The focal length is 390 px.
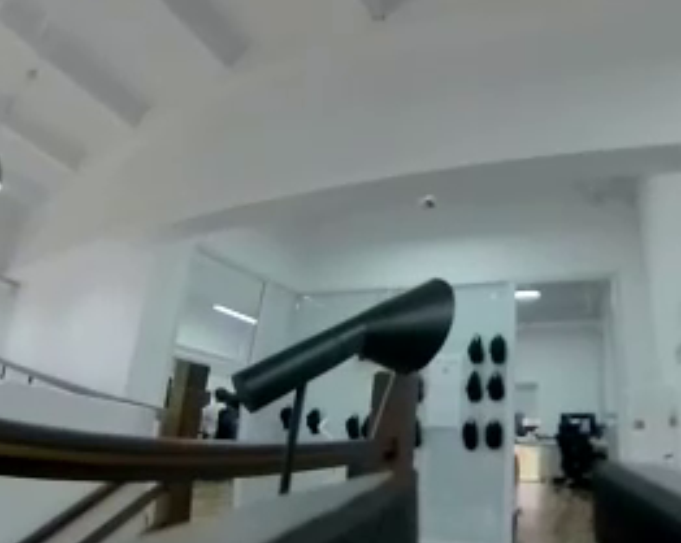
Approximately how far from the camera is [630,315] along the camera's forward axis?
267.4 cm

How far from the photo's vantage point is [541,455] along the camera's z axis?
5.344m

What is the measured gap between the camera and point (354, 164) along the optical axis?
6.824ft

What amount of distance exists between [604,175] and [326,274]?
11.539 ft

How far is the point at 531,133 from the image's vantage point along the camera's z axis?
153.5 centimetres

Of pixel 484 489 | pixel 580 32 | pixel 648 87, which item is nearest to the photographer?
pixel 648 87

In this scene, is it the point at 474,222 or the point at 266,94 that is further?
the point at 474,222

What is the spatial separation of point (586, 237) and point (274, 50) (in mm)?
3268

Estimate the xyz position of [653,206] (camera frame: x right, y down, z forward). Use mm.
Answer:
(2216, -507, 2207)

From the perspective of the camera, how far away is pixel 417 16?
239.6cm

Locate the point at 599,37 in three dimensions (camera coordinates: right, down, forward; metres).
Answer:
(1.209, -1.243, 1.523)

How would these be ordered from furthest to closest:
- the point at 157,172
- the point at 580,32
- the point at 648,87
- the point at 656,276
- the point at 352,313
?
1. the point at 352,313
2. the point at 157,172
3. the point at 656,276
4. the point at 580,32
5. the point at 648,87

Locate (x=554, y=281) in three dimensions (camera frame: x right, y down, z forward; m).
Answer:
(1.947, 0.096, 3.245)

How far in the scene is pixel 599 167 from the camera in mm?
1409

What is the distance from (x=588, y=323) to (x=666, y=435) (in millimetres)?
4583

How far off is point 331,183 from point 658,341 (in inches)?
97.35

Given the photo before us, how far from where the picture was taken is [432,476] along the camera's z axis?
3.208 meters

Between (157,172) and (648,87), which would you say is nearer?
(648,87)

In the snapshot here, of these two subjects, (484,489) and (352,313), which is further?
(352,313)

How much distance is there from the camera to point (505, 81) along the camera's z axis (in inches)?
68.31

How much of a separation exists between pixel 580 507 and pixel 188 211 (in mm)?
5283

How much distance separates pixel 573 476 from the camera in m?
4.846

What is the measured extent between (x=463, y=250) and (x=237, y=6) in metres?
2.952
